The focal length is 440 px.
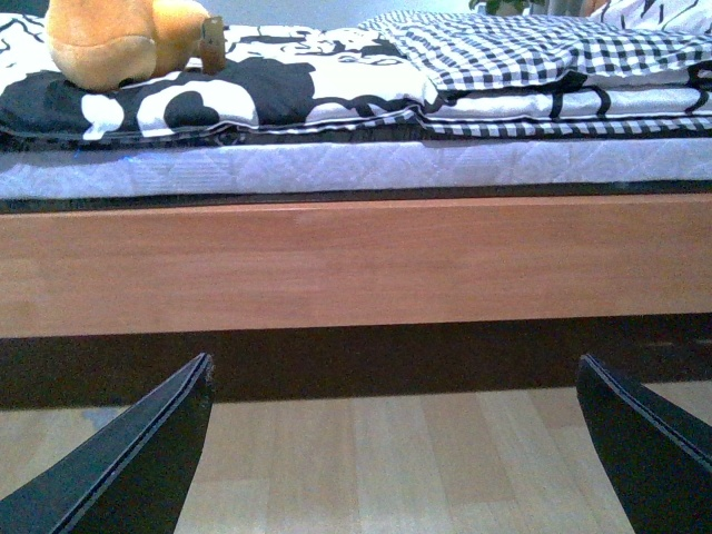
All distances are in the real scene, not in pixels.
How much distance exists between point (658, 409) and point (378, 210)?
42.5 centimetres

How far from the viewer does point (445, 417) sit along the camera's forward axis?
0.760 m

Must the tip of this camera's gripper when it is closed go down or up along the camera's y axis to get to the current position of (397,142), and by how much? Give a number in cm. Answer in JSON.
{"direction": "up", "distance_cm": 16.5}

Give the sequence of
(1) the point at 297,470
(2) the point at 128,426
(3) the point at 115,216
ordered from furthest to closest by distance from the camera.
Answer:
(1) the point at 297,470 → (3) the point at 115,216 → (2) the point at 128,426

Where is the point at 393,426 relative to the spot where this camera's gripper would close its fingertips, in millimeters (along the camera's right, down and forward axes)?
(56, 239, 646)

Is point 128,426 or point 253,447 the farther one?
point 253,447

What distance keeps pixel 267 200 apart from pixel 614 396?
0.446 metres

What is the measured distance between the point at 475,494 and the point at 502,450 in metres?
0.096

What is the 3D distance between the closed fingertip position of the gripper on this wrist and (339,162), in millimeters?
419

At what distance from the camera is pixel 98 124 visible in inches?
17.09

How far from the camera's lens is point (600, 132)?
0.504 m

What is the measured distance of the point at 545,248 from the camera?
531mm

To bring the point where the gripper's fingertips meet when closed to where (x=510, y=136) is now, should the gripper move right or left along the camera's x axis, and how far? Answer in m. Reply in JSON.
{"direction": "right", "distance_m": 0.165}

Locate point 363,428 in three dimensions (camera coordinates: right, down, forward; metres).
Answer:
(0.013, 0.264, 0.742)

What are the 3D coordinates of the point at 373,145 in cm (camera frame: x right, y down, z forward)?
(1.9, -13.9, 48.8)

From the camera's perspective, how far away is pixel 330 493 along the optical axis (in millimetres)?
652

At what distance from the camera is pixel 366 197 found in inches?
20.32

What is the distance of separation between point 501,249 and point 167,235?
1.255 feet

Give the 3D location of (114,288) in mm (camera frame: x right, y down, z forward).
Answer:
(-283, 20, 515)

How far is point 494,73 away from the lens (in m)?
0.480

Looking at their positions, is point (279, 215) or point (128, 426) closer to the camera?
point (128, 426)

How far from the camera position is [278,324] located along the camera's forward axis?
554 millimetres

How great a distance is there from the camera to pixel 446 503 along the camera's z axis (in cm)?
63.8

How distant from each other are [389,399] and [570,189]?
46.0 centimetres

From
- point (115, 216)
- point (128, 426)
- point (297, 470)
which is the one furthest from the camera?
point (297, 470)

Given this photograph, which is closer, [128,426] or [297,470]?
[128,426]

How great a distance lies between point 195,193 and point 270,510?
0.455m
